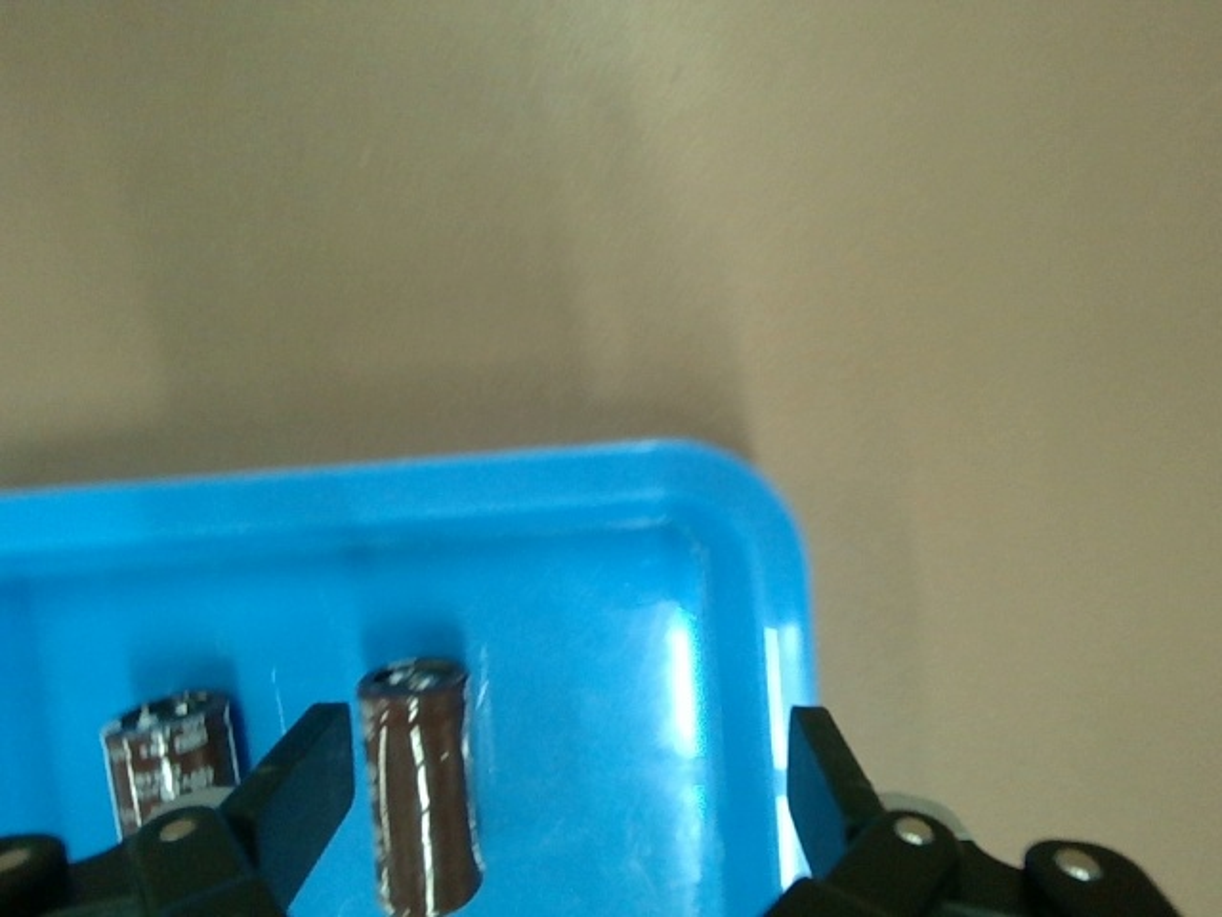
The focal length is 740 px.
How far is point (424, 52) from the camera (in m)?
0.203
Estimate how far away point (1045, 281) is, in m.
0.214
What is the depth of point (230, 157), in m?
0.203
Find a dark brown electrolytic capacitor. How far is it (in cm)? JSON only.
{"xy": [413, 702], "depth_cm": 18.0}
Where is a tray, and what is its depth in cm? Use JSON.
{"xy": [617, 587], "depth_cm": 21.4}
